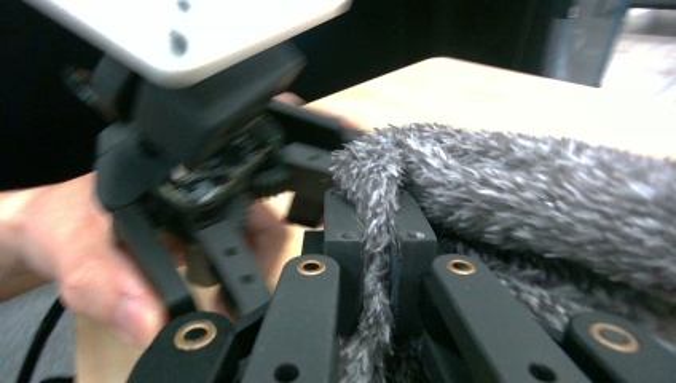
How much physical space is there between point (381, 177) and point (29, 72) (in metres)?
0.859

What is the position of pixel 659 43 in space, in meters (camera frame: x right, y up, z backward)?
(2.171, 0.992, -2.328)

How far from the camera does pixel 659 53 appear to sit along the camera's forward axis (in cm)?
219.2

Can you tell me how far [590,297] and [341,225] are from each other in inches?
2.50

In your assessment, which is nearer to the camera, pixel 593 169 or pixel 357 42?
pixel 593 169

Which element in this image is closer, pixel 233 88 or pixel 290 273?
pixel 290 273

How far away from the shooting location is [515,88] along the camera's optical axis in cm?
47.2

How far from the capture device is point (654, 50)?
88.62 inches

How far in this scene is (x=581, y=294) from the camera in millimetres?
85

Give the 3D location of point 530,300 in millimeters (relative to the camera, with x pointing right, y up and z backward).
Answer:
(48, -27, -86)

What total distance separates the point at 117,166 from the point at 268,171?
2.45 inches

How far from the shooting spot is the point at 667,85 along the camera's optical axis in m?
1.821

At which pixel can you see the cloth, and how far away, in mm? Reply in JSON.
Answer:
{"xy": [510, 192], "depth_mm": 88}

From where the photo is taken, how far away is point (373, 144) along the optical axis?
0.358ft

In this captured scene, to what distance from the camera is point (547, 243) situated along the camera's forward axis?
3.36 inches

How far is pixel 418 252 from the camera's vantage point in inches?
3.01

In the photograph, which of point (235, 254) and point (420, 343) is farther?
point (235, 254)

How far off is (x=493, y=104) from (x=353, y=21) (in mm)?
932
